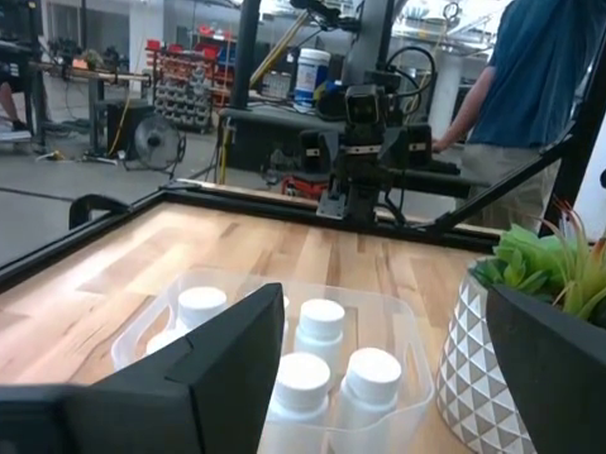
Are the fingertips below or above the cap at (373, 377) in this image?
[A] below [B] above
B

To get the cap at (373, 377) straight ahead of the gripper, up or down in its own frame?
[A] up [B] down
B

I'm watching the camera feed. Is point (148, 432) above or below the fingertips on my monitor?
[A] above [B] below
B

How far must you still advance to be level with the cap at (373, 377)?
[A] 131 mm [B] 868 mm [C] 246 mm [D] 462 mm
A

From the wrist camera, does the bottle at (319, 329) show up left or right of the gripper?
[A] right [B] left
B

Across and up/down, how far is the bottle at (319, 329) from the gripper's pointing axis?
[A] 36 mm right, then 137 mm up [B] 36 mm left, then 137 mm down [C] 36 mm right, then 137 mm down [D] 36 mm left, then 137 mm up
B

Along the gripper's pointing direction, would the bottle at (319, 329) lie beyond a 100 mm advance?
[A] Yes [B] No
A

